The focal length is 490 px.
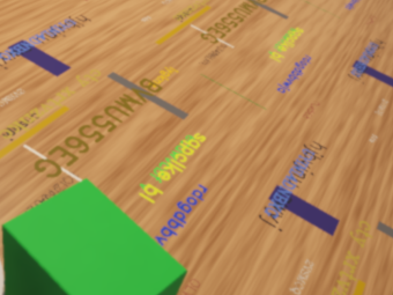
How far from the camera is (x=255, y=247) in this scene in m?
0.328

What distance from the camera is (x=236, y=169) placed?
1.244 ft

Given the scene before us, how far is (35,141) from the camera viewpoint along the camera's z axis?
344mm

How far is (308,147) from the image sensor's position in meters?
0.424

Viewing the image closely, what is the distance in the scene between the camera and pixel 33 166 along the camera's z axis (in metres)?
0.327

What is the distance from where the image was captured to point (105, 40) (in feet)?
1.515

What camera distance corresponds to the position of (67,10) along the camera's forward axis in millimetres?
481
